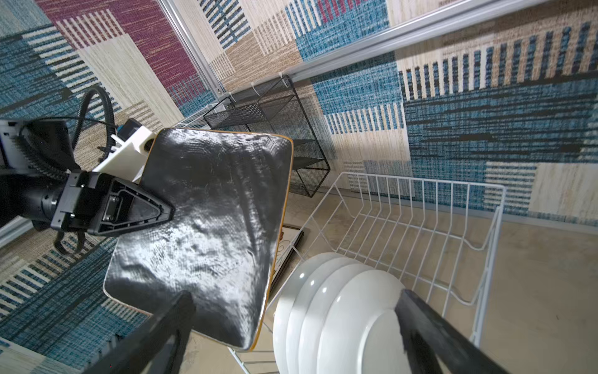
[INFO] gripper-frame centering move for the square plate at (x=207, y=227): 0.10 m left; 0.06 m down
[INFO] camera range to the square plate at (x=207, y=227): 0.24 m
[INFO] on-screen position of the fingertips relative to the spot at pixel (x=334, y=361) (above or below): above
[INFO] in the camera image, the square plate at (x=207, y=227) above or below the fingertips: above
